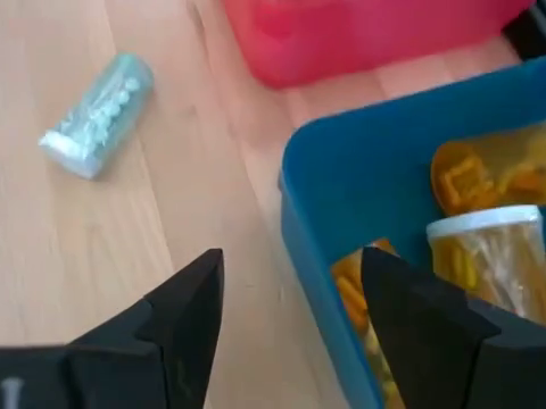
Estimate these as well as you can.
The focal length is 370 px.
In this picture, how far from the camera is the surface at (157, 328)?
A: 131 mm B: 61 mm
B

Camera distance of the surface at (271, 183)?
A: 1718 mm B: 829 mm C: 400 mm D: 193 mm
D

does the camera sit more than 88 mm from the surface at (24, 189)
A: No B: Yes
B

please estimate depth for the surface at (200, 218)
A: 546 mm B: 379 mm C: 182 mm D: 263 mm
C

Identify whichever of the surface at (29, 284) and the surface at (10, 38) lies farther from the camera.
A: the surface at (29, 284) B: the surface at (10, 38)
B

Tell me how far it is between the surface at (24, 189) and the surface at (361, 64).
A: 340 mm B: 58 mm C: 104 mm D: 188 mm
D

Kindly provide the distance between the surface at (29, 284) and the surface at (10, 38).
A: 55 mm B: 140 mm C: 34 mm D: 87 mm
B

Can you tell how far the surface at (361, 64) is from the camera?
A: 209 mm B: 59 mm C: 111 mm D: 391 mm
A

